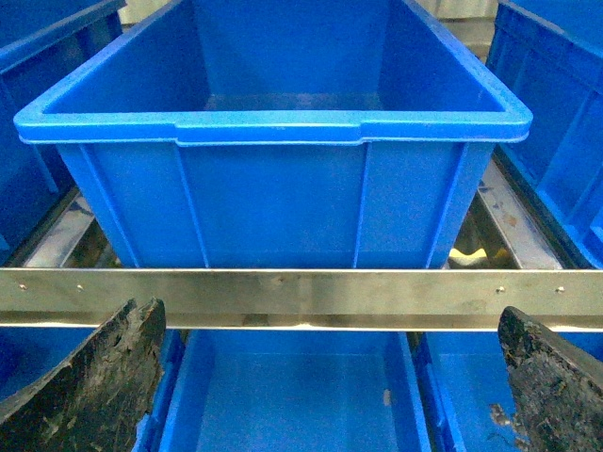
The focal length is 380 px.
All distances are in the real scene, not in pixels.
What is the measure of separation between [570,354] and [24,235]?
0.50 metres

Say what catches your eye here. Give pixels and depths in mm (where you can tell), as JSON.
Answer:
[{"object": "deep bin", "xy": [274, 127], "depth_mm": 239}, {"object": "steel rail", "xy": [301, 297]}]

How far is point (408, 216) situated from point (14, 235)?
41.2 centimetres

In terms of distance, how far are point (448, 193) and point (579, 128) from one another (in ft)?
0.75

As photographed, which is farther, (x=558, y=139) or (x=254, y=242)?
(x=558, y=139)

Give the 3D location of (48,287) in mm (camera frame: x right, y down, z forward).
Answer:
(-226, 51, 332)

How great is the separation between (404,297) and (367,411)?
0.55 m

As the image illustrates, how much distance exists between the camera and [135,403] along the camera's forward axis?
0.277 feet

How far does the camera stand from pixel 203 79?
647 mm

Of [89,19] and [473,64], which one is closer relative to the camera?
[473,64]

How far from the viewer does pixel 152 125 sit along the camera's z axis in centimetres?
24.5

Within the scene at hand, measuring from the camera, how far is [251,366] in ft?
2.80

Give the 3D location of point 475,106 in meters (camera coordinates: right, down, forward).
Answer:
(0.139, -0.099, 0.298)

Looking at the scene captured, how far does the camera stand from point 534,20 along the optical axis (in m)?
0.49

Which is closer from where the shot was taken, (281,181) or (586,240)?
(281,181)

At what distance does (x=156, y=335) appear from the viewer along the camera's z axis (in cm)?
9.3

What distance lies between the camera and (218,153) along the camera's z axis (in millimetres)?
270

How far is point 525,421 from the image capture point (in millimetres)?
88
